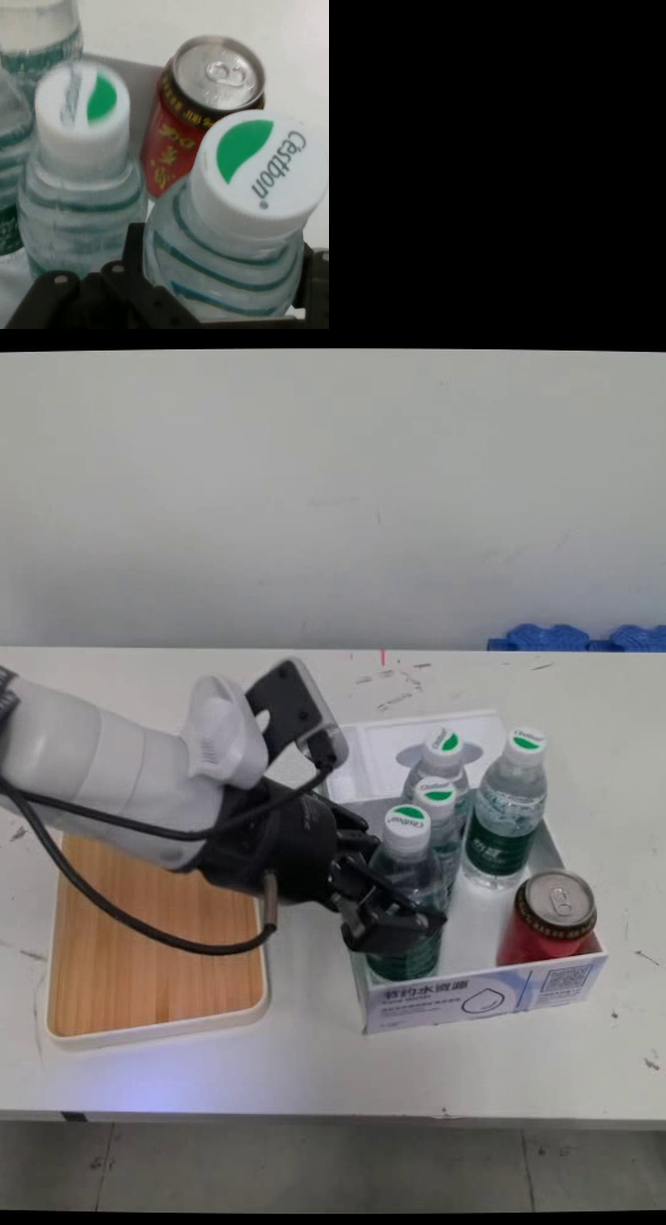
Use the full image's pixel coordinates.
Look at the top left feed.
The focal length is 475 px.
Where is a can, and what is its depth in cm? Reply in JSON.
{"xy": [193, 117], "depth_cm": 26.4}
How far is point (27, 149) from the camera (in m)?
0.220
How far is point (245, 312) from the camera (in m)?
0.146
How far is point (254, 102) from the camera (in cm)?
26.3
